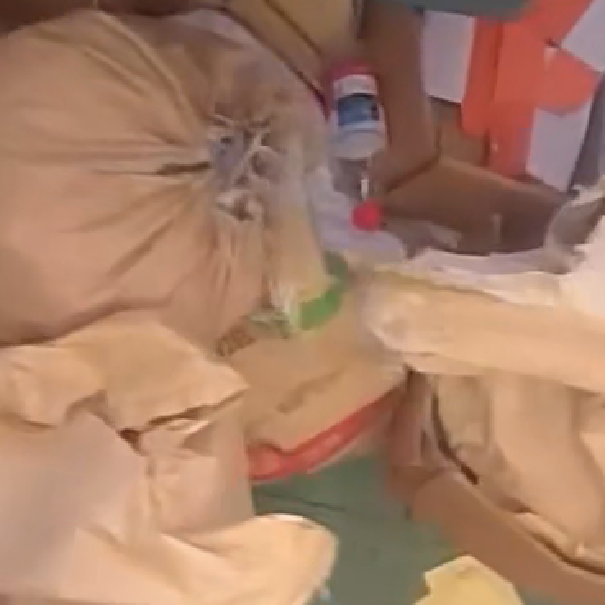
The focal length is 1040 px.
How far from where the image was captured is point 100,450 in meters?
0.909

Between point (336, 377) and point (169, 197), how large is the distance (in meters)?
0.312

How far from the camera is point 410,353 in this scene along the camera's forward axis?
2.863ft

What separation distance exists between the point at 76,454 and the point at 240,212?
26.4cm

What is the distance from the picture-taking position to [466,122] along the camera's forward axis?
1306 mm

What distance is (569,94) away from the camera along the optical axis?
1254mm

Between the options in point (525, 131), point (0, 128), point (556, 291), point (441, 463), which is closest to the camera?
point (556, 291)

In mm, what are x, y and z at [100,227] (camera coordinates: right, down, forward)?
(-185, -69, 945)

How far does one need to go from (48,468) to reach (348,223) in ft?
1.418

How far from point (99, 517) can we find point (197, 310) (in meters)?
0.222

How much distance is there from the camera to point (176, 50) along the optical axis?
101.0cm

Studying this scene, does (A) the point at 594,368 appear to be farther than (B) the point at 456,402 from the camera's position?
No

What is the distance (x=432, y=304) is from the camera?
31.95 inches

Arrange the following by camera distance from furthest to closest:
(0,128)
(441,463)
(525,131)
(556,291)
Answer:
(525,131)
(441,463)
(0,128)
(556,291)

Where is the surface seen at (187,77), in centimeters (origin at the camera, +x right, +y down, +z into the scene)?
(-11.1, -21.6, 100.0)

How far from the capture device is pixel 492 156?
126.6 cm

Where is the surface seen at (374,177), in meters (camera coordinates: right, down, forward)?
(0.081, -0.140, 1.185)

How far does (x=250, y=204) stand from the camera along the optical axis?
3.109 feet

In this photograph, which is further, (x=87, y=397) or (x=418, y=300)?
(x=87, y=397)

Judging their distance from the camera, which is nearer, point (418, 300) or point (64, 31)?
point (418, 300)

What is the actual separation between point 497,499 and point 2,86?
65.3 cm

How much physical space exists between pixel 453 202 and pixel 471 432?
25.5cm

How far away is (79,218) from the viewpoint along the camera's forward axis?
0.939 meters
